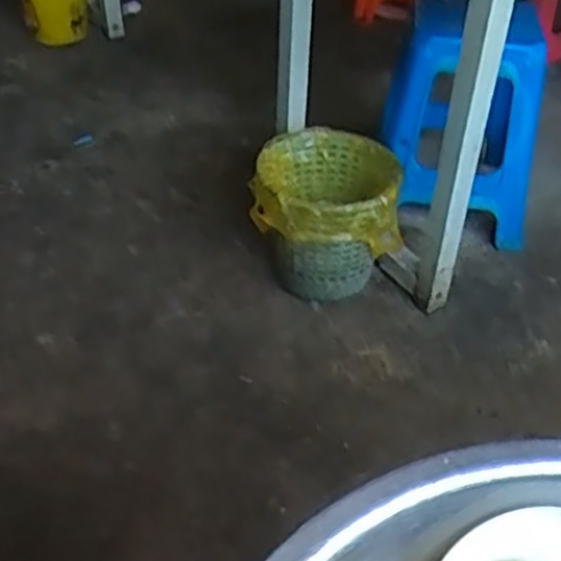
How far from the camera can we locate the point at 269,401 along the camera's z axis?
1.458 m

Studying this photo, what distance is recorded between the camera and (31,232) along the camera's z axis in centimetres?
192.7

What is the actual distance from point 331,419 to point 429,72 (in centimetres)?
78.3

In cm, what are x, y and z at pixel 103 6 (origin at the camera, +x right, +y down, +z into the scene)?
(-57.6, -89.4, 259.4)

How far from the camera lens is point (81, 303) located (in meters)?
1.682

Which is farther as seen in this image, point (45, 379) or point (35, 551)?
point (45, 379)

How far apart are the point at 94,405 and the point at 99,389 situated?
45 millimetres

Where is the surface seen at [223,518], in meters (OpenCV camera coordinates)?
(-0.089, 0.373, 1.211)

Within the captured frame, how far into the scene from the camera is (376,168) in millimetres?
1699

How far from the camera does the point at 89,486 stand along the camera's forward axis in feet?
4.237

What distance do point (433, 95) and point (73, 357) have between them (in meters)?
0.945

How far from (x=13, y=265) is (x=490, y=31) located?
1181mm

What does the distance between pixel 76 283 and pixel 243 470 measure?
0.690 meters

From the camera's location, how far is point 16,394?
1488 mm

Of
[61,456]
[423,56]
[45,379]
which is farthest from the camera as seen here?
[423,56]

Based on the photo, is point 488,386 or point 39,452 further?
point 488,386

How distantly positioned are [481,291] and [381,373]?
1.023 feet

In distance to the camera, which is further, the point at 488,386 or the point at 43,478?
the point at 488,386

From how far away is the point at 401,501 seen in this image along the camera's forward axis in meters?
0.540

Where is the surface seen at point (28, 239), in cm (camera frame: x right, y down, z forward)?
(-60.6, -9.9, 190.5)

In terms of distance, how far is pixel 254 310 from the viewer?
5.419 ft

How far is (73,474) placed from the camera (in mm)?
1310

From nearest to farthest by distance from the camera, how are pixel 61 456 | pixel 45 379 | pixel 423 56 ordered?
pixel 61 456 < pixel 45 379 < pixel 423 56
